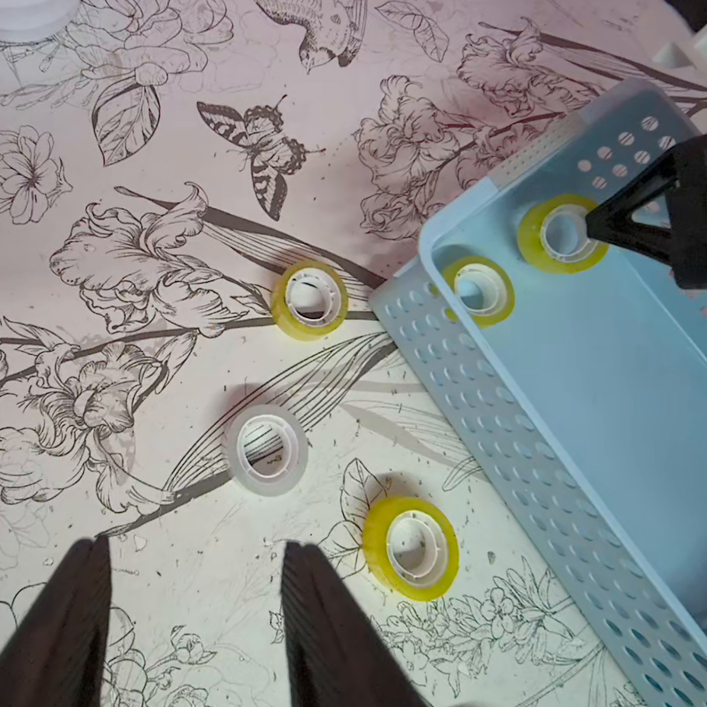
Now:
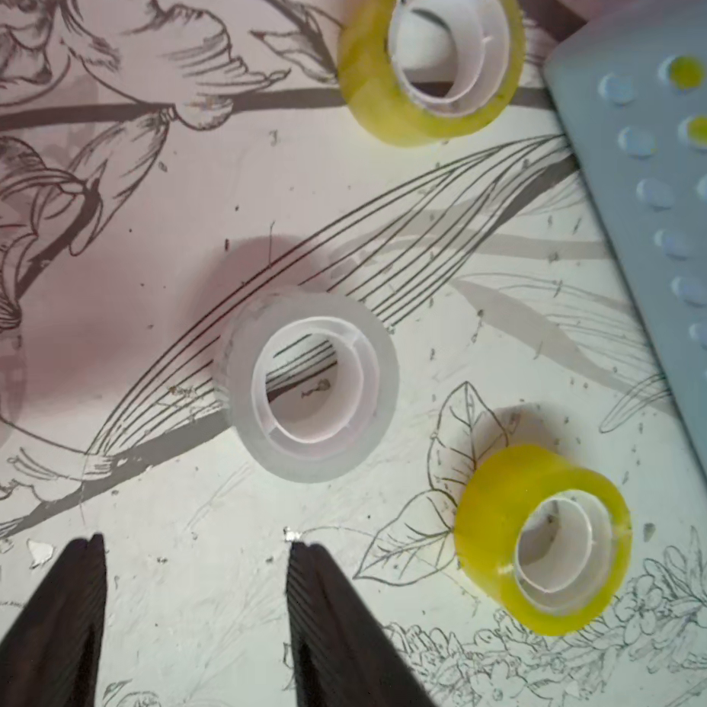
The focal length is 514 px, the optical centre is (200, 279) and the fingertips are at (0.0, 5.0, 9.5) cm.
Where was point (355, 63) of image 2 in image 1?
[276, 306]
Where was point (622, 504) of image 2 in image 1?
[447, 522]
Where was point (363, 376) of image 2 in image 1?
[296, 450]
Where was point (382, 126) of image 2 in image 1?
[290, 332]
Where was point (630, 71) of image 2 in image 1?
[400, 299]
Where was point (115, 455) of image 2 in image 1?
[176, 492]
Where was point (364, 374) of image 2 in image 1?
[297, 449]
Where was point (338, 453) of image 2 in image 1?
[289, 495]
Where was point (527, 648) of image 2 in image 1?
[424, 633]
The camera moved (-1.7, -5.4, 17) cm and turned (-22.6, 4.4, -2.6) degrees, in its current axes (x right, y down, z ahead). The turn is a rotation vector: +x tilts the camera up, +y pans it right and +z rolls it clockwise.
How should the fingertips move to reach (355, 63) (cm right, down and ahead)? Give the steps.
Same point in image 1: (276, 306)
Lens distortion: small
Corrected for the turn = (276, 306) rotated by (22.6, -4.4, 2.6) degrees = (242, 99)
Shift in x = 242 − 355 = -113 px
Pixels from centre = 242 − 200 = 42 px
Depth = (focal length × move right − pixels from centre × move ahead) ÷ shift = (514 × (-1.7) − 42 × 17) ÷ (-113) = (-873.8 − 714) ÷ (-113) = -1587.8 ÷ (-113) = 14.1 cm
Right of the camera ≈ 4.3 cm
Down from the camera ≈ -5.6 cm
Offset = (right, down, depth) − fingertips = (4.3, -5.6, 14.1) − (0.0, 5.0, 9.5) = (4.3, -10.6, 4.6) cm
Would closing now pinch that exact spot? no
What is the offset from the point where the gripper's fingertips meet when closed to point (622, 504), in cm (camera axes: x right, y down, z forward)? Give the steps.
Same point in image 1: (447, 522)
Lens distortion: small
Corrected for the turn = (447, 522) rotated by (22.6, -4.4, 2.6) degrees = (373, 308)
Shift in x = 373 − 622 = -249 px
Pixels from centre = 373 − 200 = 173 px
Depth = (focal length × move right − pixels from centre × move ahead) ÷ shift = (514 × (-1.7) − 173 × 17) ÷ (-249) = (-873.8 − 2941) ÷ (-249) = -3814.8 ÷ (-249) = 15.3 cm
Right of the camera ≈ 12.6 cm
Down from the camera ≈ 6.3 cm
Offset = (right, down, depth) − fingertips = (12.6, 6.3, 15.3) − (0.0, 5.0, 9.5) = (12.6, 1.3, 5.8) cm
Would closing now pinch that exact spot? no
